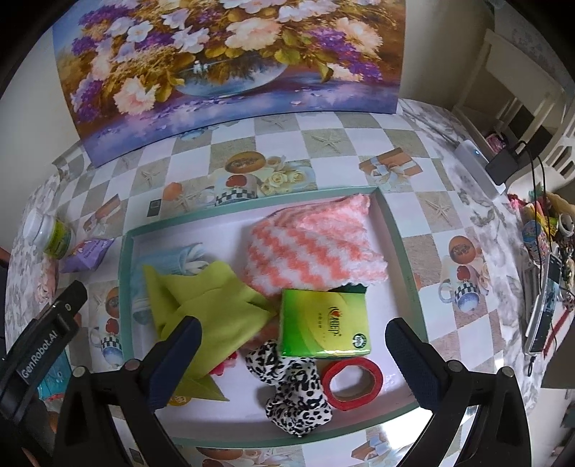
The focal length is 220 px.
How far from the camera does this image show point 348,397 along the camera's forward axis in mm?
172

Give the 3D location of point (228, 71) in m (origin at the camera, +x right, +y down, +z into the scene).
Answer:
(-0.091, -0.264, 0.230)

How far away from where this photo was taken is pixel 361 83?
26.6cm

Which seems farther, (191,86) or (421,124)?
(421,124)

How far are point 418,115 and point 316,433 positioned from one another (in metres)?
0.520

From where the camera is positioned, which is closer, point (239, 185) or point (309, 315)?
point (309, 315)

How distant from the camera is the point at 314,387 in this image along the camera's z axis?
0.139m

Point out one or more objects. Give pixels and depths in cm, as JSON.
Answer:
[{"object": "large floral painting", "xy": [223, 68], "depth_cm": 22.4}]

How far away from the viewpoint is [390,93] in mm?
277

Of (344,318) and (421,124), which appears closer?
(344,318)

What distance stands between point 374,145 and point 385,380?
11.81 inches

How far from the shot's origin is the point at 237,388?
17.7 centimetres

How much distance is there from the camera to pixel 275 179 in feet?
0.839

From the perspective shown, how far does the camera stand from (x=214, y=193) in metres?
0.250

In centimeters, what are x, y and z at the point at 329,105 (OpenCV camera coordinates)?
(6.2, -24.0, 29.7)

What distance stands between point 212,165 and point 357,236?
0.206m

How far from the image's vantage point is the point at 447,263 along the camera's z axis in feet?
0.721

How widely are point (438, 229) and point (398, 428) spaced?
242 mm
